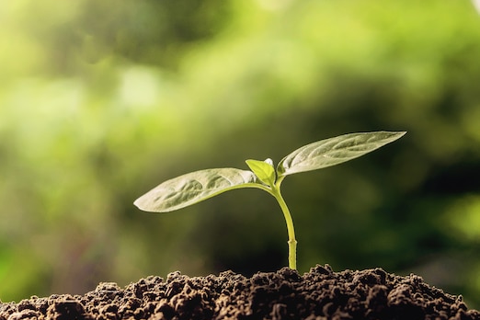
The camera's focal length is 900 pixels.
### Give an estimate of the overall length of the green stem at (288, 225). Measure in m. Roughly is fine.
About 0.02 m.

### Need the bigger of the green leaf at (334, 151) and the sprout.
The sprout.

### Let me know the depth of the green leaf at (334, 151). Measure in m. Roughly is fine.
About 0.17 m.

